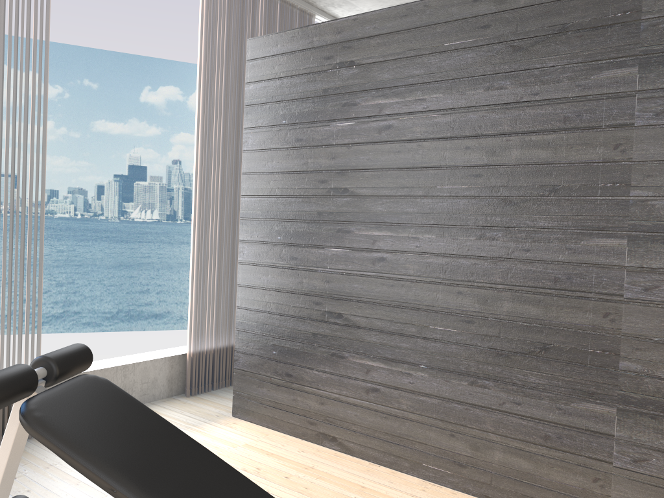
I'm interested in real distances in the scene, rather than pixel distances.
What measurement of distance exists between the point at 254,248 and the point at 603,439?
1.92 m

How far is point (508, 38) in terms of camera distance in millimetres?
2337

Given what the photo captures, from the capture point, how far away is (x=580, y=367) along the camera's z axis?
217cm

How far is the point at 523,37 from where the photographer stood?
230cm

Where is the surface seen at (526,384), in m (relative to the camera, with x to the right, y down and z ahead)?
(0.78, 0.54, 2.29)

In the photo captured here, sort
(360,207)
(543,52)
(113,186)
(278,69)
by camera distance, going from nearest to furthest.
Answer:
(543,52)
(360,207)
(278,69)
(113,186)

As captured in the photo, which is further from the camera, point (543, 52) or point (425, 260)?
point (425, 260)

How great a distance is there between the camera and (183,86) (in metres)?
31.4

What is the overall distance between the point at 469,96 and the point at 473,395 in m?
1.26

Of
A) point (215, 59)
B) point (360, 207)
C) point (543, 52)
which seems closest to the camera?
point (543, 52)

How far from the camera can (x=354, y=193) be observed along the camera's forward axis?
2.79m

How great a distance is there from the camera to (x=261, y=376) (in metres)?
3.16

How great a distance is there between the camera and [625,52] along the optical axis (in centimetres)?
208

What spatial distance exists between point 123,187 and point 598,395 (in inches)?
1218

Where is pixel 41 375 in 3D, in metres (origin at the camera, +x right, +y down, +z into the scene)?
(-0.72, 0.31, 1.42)

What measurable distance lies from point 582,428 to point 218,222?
2.48m

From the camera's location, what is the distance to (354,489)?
2439mm

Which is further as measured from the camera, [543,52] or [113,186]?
[113,186]

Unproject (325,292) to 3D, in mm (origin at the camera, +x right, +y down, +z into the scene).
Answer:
(-34, 217, 2898)

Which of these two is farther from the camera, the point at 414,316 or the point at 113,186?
the point at 113,186

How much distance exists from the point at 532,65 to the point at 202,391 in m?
2.73

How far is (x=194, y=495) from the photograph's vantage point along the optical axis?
4.34 feet

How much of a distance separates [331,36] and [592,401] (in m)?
2.03
